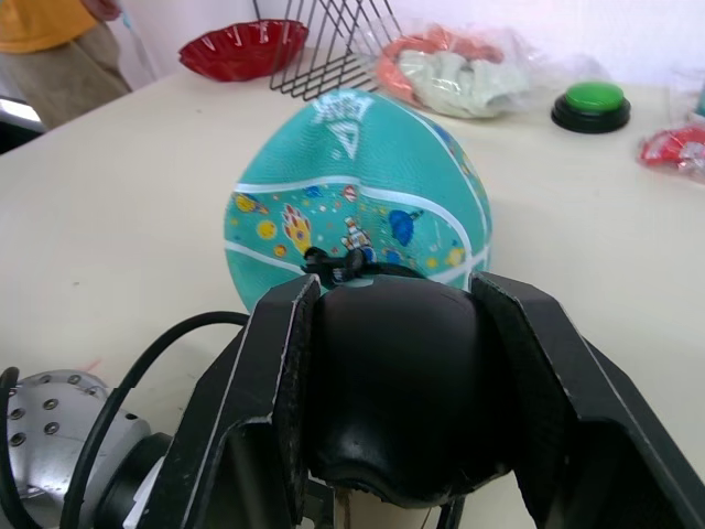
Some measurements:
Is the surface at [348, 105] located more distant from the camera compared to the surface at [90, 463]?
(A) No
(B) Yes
B
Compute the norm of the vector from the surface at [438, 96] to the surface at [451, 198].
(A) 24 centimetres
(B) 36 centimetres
B
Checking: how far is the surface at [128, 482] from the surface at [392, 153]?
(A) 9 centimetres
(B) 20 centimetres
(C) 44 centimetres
B
